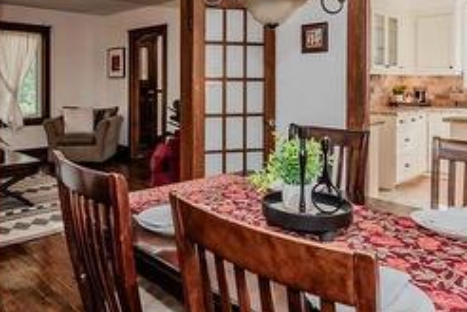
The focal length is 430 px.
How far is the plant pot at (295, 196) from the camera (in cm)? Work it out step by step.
Endpoints: (281, 197), (312, 197)
Physical span ≈ 10.5 cm
Apparent span = 312 - 281 = 31 px
Depth = focal length × physical span / apparent span = 430 × 10.5 / 31 = 145.6 cm
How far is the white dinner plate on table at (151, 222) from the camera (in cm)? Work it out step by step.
Endpoints: (133, 217), (172, 217)
Physical span ≈ 13.7 cm
Apparent span = 172 - 133 = 39 px
Depth = focal length × physical span / apparent span = 430 × 13.7 / 39 = 151.1 cm
